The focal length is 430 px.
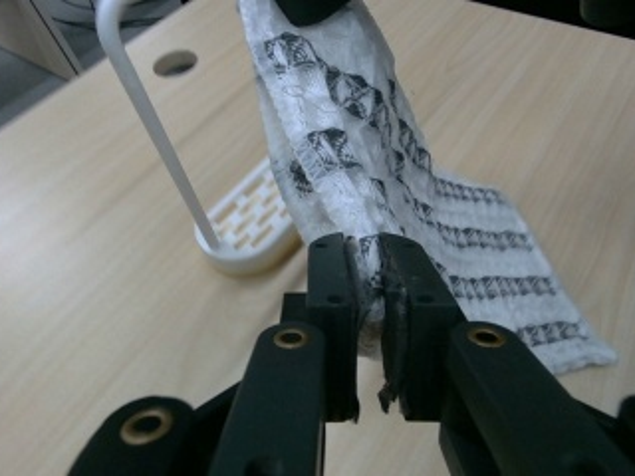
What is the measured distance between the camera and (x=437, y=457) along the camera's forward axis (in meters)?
0.23

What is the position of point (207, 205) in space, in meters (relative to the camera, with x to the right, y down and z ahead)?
(-0.089, -0.027, 0.352)

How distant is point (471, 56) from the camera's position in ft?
1.40

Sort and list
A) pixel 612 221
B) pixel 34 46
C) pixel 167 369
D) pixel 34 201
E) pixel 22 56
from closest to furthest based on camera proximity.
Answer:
pixel 167 369 < pixel 612 221 < pixel 34 201 < pixel 34 46 < pixel 22 56

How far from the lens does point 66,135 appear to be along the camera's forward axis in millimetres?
421

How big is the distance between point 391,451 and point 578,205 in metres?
0.22

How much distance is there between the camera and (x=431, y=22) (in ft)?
1.53

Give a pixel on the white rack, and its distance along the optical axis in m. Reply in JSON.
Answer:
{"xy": [239, 225], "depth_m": 0.322}

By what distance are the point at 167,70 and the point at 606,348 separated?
48.8 cm

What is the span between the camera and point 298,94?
115mm

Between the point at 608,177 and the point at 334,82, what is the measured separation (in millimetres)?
301

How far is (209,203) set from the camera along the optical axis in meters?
0.35

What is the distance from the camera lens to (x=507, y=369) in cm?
6.0

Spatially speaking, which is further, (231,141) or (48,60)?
(48,60)

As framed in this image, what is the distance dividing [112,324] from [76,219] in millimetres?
111

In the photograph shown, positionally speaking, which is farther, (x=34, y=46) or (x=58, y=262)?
(x=34, y=46)

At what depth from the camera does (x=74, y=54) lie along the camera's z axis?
1.50 metres

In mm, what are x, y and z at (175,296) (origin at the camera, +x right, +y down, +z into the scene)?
(-100, 41, 307)
